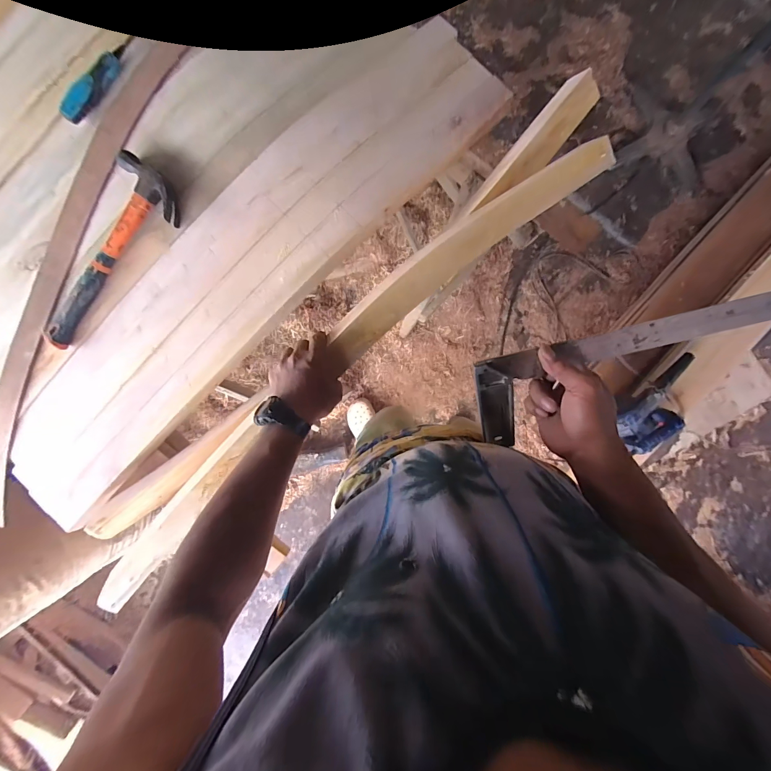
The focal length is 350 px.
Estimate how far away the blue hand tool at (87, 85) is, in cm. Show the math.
Edges: (60, 113), (124, 49)
True size parallel to the image plane ≈ 14.7 cm
Size in pixels = √((124 − 60)² + (113 − 49)²) = 91 px
Distance = focal length × true size / size in pixels = 350 × 14.7 / 91 = 56.5 cm
